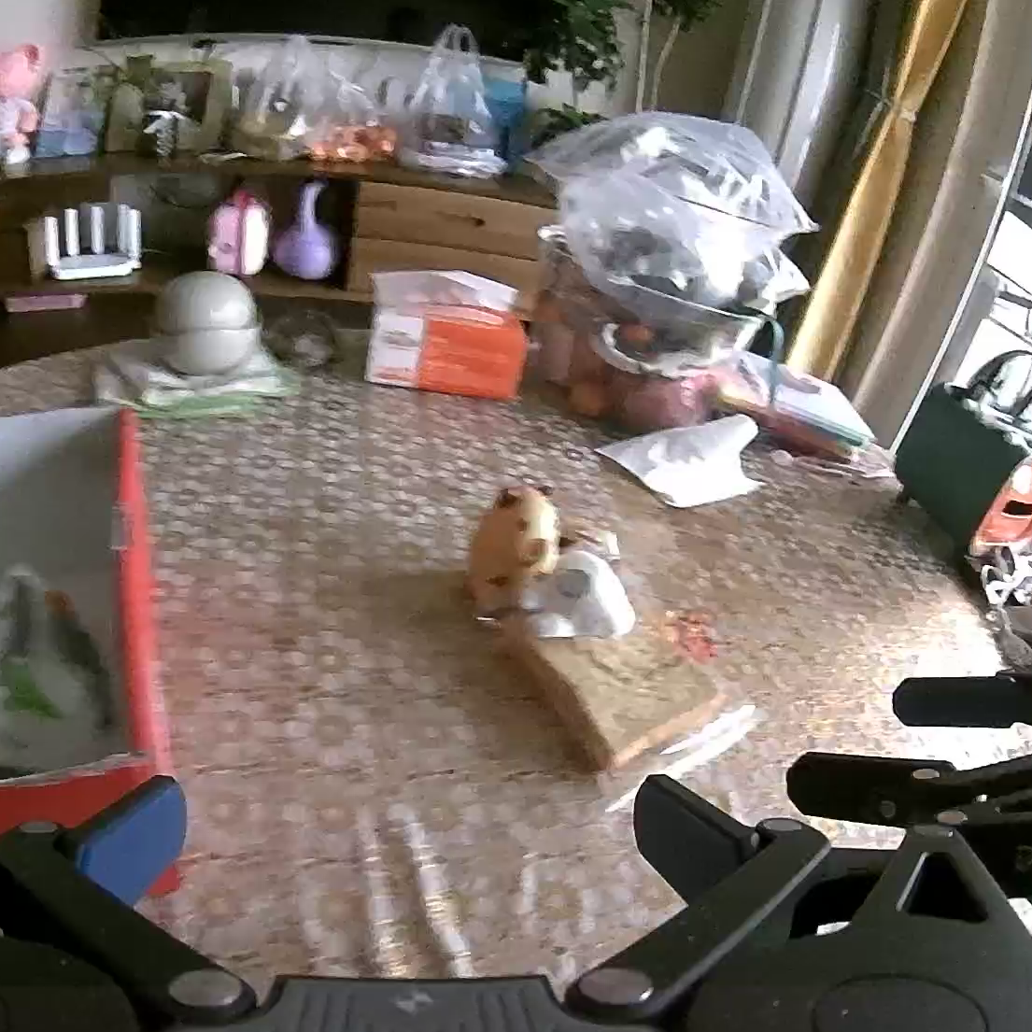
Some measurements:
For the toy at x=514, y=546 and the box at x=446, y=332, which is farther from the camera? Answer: The box is deeper.
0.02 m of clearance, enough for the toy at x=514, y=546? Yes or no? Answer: no
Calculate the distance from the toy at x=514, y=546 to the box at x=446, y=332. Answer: Approximately 27.3 cm.
